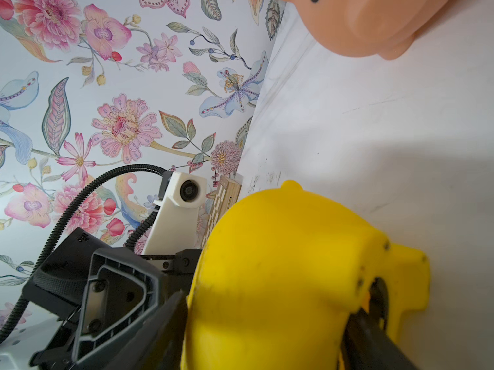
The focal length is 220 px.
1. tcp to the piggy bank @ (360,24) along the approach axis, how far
approx. 0.078 metres
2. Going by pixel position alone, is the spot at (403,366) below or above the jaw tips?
below
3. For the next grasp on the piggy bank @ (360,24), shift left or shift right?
right
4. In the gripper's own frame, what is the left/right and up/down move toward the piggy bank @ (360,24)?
right by 0.053 metres, then up by 0.106 metres
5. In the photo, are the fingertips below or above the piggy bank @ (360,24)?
below
